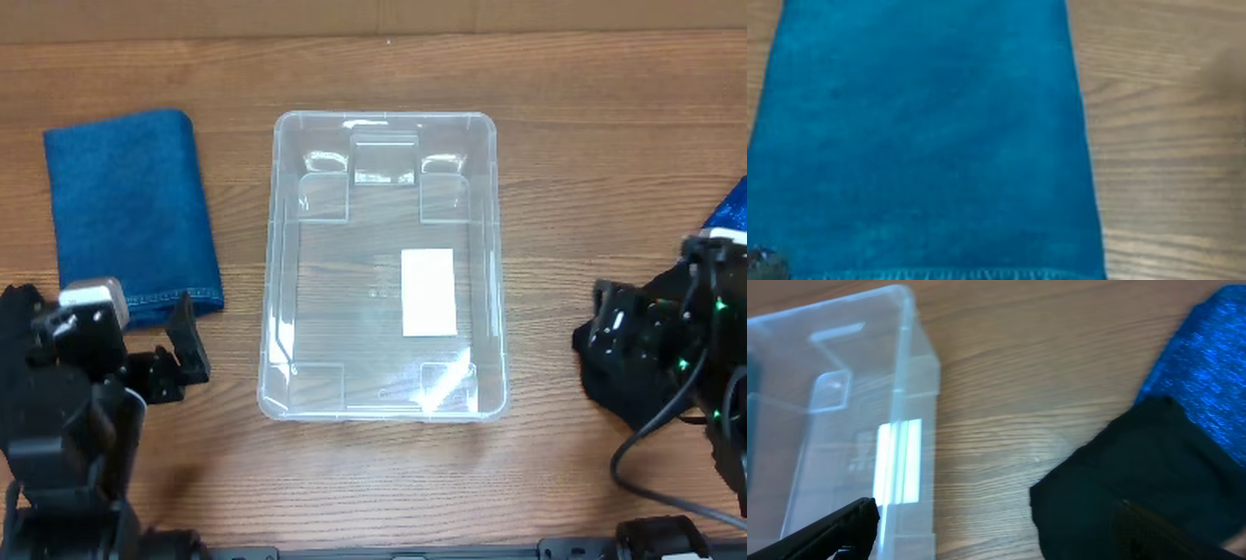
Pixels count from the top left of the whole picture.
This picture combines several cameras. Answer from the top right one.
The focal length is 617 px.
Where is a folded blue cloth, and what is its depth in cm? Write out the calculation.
Position in the image: (929, 105)
Edges: (748, 150), (1085, 117)
Apparent size = √((1085 − 748)² + (150 − 117)²) = 339 px
Physical size ≈ 18.9 cm
Depth = focal length × physical size ÷ apparent size = 617 × 18.9 ÷ 339 = 34.4 cm
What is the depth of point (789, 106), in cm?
35.6
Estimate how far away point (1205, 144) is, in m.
0.427
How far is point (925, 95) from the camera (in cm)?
35.7
